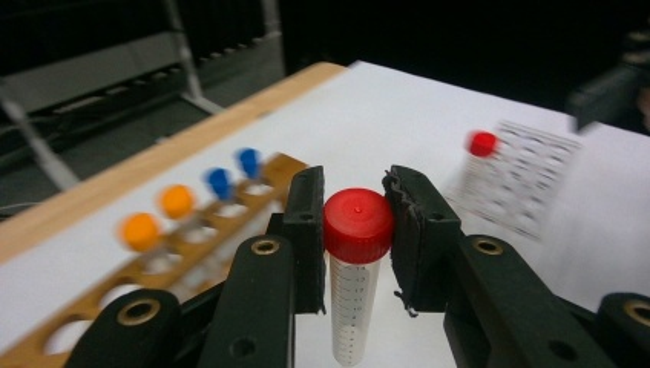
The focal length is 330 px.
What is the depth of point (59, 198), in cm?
41.8
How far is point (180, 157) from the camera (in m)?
0.480
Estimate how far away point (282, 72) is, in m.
2.141
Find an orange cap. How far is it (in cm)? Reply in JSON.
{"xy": [141, 230], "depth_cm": 18.4}
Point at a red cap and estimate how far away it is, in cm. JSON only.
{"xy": [357, 216], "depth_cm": 9.1}
